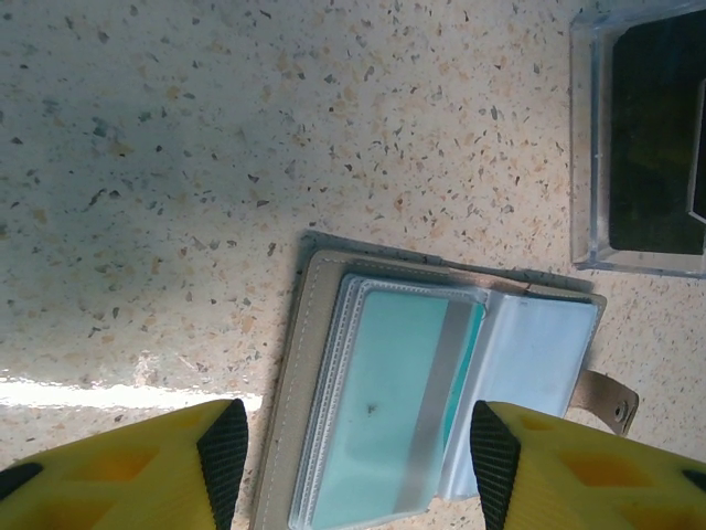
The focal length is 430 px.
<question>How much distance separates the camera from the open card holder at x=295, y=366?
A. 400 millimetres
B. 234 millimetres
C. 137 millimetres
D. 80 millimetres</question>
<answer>C</answer>
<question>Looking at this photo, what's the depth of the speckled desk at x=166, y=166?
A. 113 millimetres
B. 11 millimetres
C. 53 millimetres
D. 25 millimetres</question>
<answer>A</answer>
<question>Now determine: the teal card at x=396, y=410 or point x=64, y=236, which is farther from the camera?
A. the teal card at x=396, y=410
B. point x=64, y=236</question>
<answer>A</answer>
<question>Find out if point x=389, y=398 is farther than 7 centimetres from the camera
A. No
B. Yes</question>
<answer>B</answer>
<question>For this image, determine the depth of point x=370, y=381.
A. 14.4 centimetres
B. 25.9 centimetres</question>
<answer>A</answer>
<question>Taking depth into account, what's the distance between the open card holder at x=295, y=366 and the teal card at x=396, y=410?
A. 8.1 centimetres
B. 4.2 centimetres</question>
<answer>B</answer>
